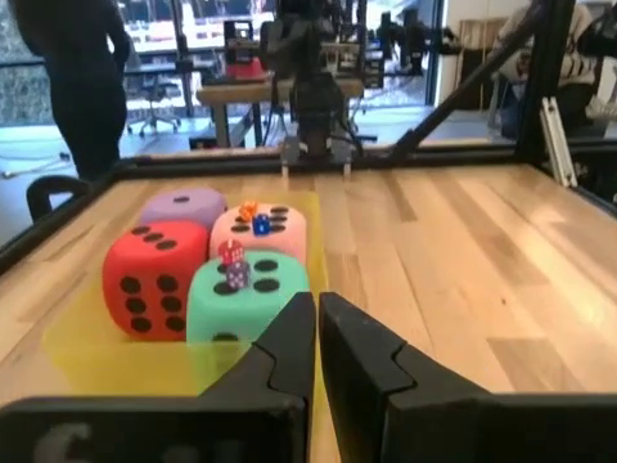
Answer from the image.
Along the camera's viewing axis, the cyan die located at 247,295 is 10.1 inches out.
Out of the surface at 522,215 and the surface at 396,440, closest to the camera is the surface at 396,440.
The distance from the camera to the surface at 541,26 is 25.1 inches.
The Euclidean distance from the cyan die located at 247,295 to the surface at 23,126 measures 215.5 inches.
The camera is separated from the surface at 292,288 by 10.5 inches.
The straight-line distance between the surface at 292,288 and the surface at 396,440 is 8.3 inches.
